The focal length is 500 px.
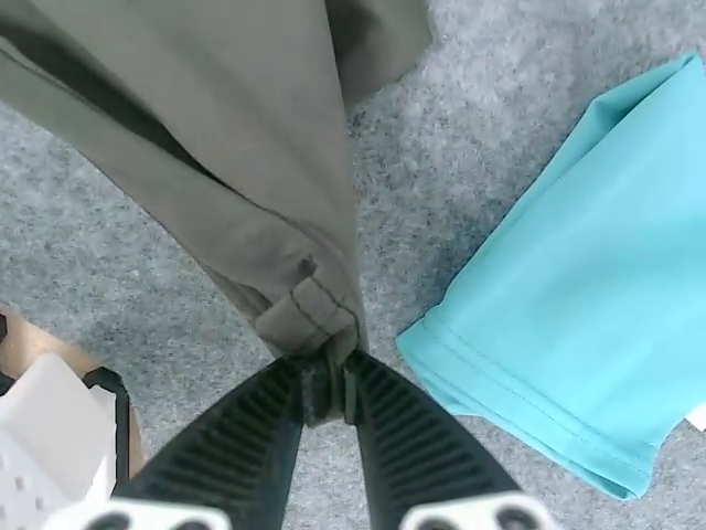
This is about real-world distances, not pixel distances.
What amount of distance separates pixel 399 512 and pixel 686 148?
19.6 cm

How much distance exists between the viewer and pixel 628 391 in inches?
9.46

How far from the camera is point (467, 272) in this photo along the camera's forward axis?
0.206 m

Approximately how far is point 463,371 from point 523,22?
14.5 centimetres

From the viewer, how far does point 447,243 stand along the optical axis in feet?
0.737

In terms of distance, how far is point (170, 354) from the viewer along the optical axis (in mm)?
220

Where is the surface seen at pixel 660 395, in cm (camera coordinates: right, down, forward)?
(14.5, 6.4, 24.4)

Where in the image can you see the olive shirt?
[222,133]

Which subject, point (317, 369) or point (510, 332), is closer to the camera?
point (317, 369)

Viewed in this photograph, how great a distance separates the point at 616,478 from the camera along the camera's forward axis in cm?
24.7

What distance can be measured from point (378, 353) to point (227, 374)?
0.070m

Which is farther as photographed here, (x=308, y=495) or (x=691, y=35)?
(x=308, y=495)

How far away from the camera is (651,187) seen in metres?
0.207

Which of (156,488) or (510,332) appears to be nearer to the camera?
(156,488)

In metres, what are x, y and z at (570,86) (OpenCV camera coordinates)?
(0.087, -0.075, 0.210)

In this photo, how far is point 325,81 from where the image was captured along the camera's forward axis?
163 mm

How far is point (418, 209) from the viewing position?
21.7 cm

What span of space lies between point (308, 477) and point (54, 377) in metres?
0.130
